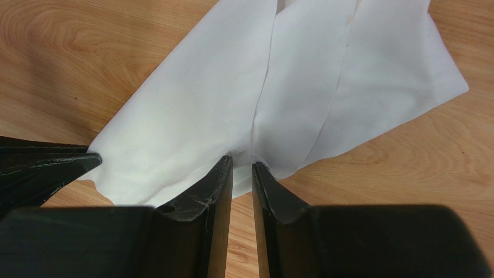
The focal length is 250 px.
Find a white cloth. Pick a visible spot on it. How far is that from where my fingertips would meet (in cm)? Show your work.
Where the fingertips would meet: pixel (242, 166), depth ~ 14.9 cm
White cloth: pixel (292, 77), depth ~ 12.9 cm
Ahead = object depth - fingertip depth = 12.9 - 14.9 = -2.0 cm
Right of the fingertips ~ 2.6 cm
Down from the fingertips ~ -4.8 cm
Distance = sqrt(ahead**2 + right**2 + down**2) = sqrt((-2.0)**2 + 2.6**2 + (-4.8)**2) = 5.8 cm
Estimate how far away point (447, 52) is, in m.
0.11
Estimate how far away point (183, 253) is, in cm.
5.5
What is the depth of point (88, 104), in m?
0.17
